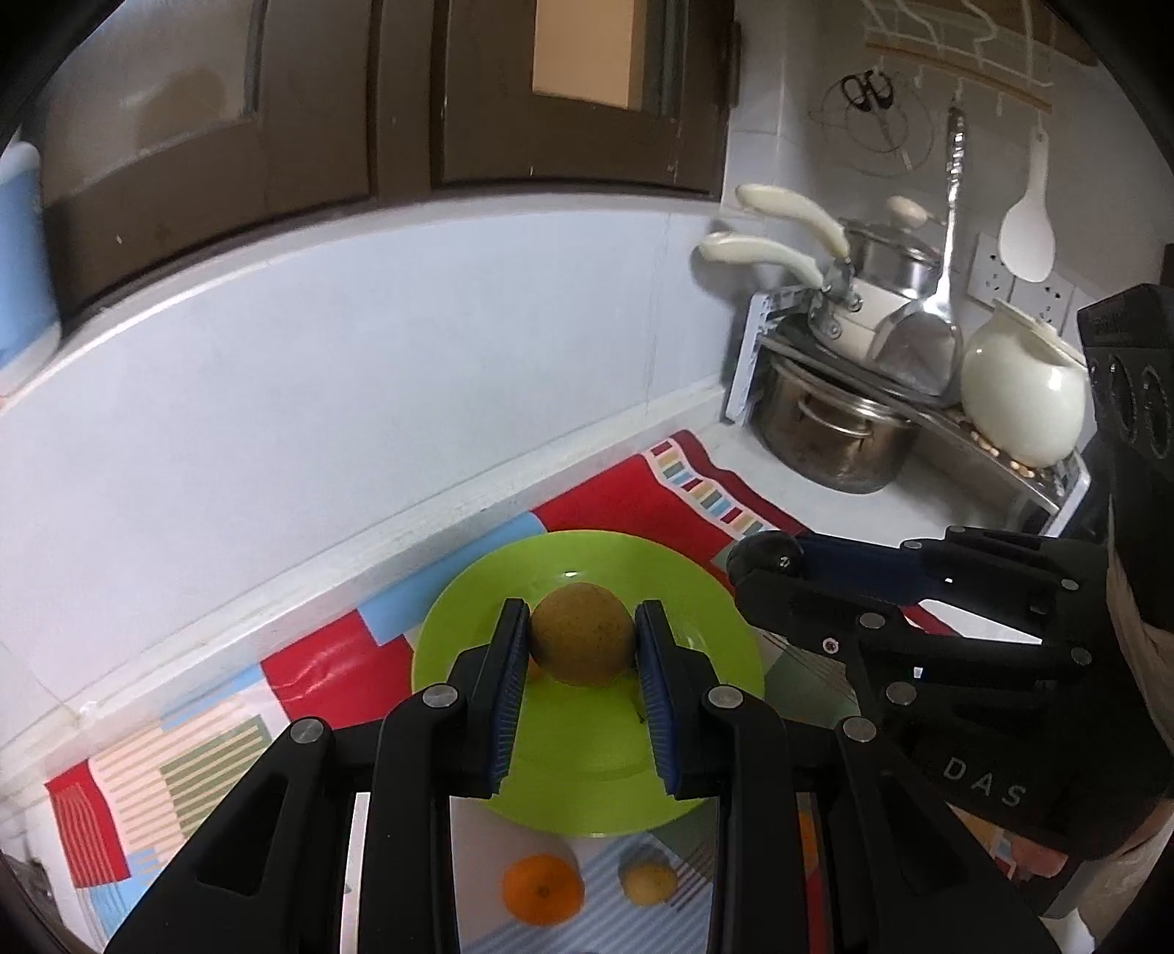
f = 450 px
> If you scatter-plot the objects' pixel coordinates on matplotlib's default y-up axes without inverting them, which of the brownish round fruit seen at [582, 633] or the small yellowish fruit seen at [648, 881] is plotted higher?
The small yellowish fruit.
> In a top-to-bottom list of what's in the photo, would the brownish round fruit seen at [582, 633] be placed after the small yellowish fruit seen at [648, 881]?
No.
